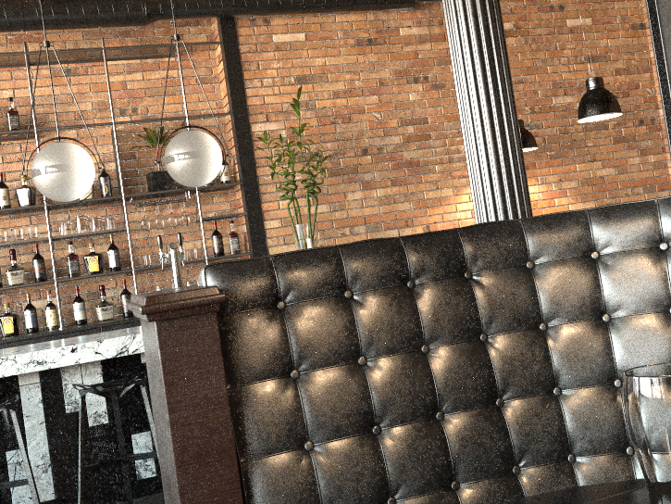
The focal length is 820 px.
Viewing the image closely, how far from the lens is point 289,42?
22.2 ft

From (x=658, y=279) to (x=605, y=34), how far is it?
6.18 meters

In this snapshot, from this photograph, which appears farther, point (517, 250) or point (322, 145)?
point (322, 145)

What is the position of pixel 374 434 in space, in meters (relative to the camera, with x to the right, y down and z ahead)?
(0.10, 0.45, 2.07)

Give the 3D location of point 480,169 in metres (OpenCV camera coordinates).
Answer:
(0.50, -0.29, 2.81)

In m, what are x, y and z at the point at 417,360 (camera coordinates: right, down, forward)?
(0.21, 0.28, 2.14)

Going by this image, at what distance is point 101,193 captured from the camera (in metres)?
6.44

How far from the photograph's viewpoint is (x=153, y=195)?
670cm

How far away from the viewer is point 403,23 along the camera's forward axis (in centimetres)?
707

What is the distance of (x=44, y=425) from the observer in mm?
4454

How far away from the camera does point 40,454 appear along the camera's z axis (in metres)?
4.44

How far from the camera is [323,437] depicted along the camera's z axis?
2.03 metres

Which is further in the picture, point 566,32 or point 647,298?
point 566,32

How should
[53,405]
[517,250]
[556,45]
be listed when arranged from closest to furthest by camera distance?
[517,250], [53,405], [556,45]

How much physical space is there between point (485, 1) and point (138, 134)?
4.36 meters

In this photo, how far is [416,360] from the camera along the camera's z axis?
7.00 feet

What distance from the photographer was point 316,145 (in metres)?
6.79

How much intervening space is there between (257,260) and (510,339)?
2.33 feet

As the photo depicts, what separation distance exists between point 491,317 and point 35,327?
15.9 feet

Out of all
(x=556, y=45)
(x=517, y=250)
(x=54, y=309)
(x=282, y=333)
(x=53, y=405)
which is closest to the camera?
(x=282, y=333)

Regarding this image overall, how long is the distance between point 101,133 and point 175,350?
517 cm

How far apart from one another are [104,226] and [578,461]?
5062 mm

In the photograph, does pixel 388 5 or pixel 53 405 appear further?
pixel 388 5
